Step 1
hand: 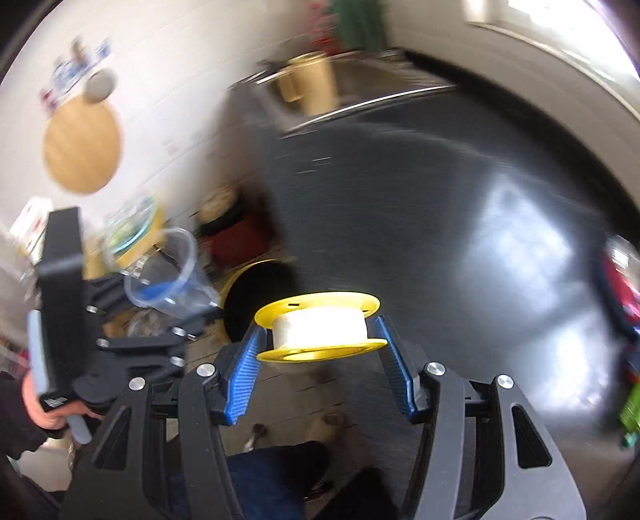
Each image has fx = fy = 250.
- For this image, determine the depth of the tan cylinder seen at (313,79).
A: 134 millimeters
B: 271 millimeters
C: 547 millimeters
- C
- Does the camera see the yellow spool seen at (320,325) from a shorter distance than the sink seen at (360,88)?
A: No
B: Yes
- B
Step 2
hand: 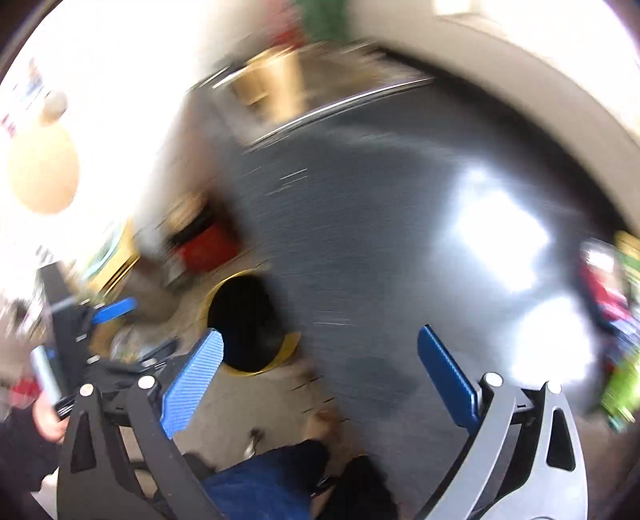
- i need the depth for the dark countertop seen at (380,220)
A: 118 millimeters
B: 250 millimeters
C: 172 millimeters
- B
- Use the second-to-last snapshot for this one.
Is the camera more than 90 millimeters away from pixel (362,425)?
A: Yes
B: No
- A
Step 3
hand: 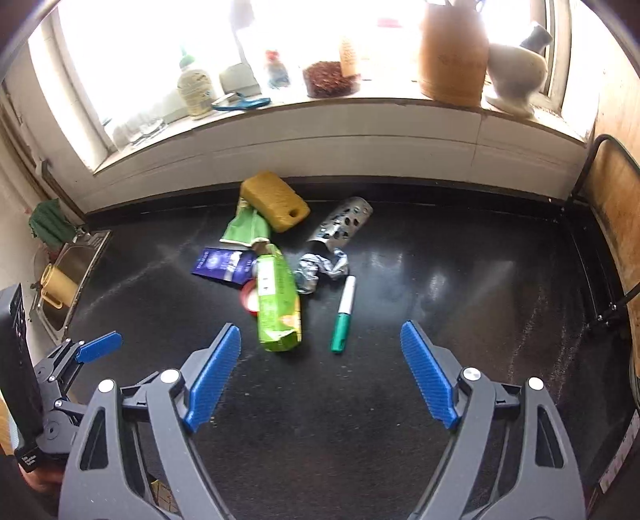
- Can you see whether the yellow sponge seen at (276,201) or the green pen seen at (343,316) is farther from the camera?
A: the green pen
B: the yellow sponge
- B
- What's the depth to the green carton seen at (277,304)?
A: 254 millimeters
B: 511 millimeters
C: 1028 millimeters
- A
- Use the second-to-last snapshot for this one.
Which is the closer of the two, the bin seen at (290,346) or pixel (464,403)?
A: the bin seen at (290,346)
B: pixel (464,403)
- B
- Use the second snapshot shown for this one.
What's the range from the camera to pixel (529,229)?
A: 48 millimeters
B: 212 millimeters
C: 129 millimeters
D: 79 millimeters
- B
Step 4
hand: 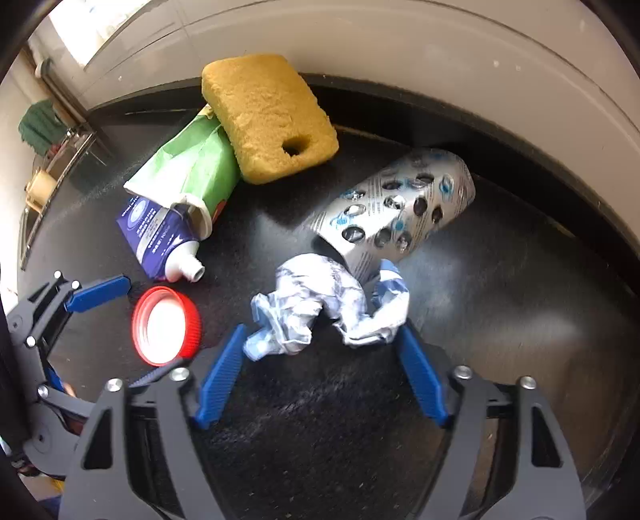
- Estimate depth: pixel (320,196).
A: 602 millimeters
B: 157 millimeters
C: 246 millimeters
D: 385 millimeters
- B
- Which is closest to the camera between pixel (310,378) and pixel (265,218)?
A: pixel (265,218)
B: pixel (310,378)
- B
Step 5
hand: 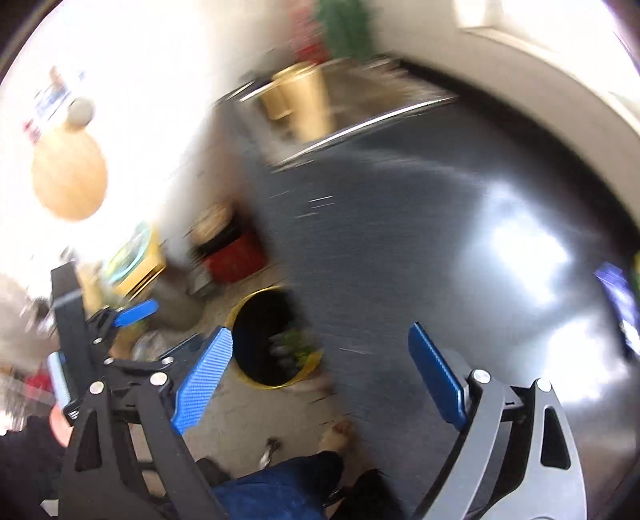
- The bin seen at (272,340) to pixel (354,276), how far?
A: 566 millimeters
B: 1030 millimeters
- A
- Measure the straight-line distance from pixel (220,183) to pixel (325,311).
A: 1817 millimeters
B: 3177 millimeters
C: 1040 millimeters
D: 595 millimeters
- C
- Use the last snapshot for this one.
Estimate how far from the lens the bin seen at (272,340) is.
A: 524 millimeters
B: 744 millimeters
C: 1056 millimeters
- B
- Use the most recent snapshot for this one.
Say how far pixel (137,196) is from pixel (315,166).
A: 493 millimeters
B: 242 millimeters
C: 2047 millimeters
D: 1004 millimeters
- D
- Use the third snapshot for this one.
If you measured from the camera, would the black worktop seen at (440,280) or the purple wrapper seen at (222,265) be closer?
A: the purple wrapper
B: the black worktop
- B
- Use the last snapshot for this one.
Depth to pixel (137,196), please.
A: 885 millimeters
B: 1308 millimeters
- A
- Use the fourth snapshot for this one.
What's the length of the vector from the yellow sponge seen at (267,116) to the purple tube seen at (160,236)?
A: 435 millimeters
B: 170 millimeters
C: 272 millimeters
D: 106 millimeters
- D
